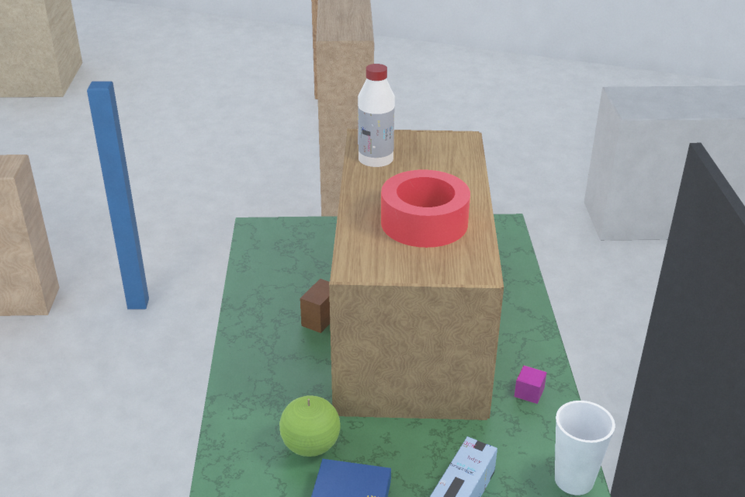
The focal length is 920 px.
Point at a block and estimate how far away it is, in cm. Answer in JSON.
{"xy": [316, 307], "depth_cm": 134.8}
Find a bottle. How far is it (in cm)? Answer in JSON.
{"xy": [375, 118], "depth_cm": 129.7}
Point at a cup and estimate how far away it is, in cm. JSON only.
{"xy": [579, 453], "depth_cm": 107.2}
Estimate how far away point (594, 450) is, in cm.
106.7
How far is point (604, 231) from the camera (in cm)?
311.9
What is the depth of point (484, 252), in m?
1.163
